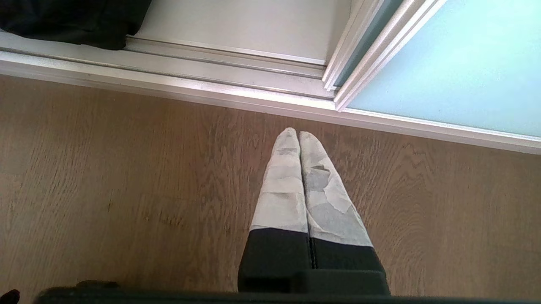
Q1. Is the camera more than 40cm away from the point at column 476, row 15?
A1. No.

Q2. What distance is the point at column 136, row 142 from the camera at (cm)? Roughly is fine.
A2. The distance from the camera to the point at column 136, row 142 is 57cm.

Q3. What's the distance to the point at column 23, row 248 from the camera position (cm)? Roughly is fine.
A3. The estimated depth of the point at column 23, row 248 from the camera is 55cm.

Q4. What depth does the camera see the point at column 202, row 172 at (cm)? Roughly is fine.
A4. The point at column 202, row 172 sits 57cm from the camera.

